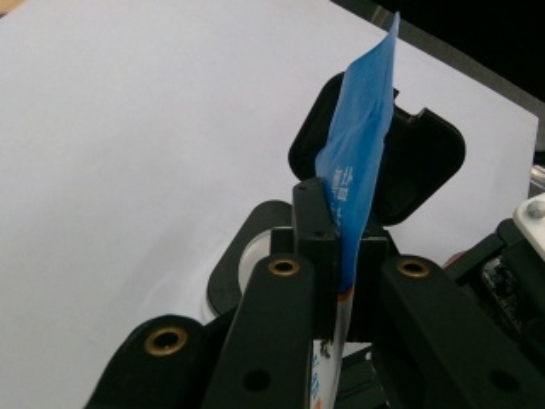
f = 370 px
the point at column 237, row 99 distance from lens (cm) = 34.0
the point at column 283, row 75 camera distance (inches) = 14.3
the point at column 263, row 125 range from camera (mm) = 334
